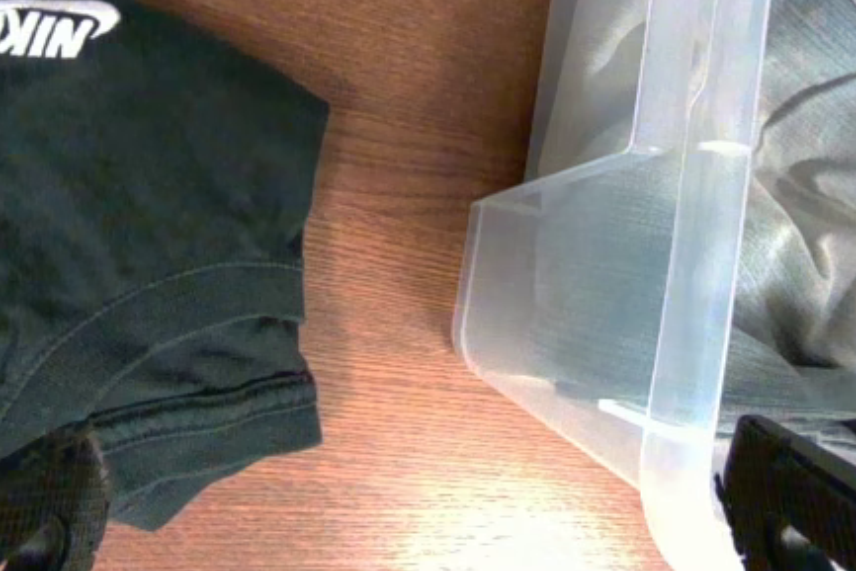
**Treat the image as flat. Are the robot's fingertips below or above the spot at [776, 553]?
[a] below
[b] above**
b

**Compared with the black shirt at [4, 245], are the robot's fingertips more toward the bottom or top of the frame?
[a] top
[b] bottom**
b

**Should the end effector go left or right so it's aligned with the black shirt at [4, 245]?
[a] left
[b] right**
a

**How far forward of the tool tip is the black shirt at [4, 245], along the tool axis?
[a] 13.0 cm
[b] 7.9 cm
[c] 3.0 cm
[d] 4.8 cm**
b

